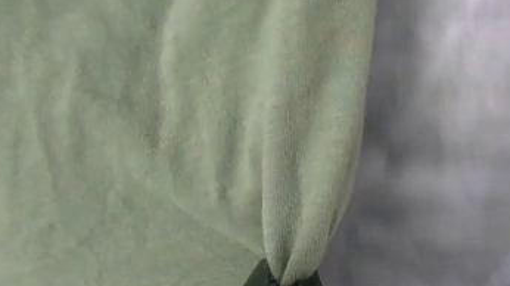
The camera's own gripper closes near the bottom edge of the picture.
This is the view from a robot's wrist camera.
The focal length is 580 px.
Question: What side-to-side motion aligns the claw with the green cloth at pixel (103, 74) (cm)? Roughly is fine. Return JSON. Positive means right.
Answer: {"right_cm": -5}

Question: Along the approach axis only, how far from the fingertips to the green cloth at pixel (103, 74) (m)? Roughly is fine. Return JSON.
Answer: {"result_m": 0.04}

